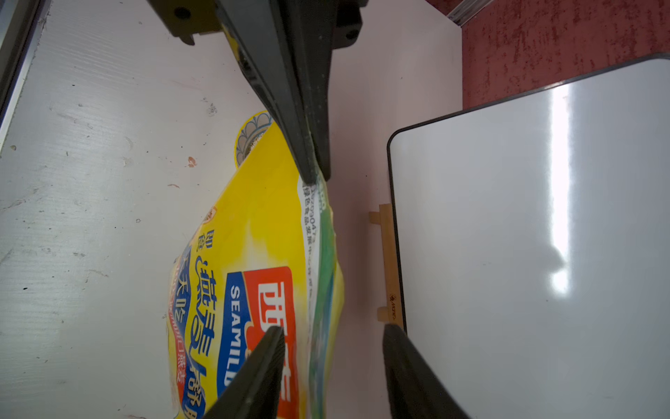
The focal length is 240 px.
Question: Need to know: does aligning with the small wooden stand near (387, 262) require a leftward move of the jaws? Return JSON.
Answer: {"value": false}

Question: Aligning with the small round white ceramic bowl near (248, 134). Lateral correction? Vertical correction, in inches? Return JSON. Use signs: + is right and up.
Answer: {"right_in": -4.4, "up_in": 1.1}

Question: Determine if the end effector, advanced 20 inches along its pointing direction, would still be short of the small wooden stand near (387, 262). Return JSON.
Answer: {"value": false}

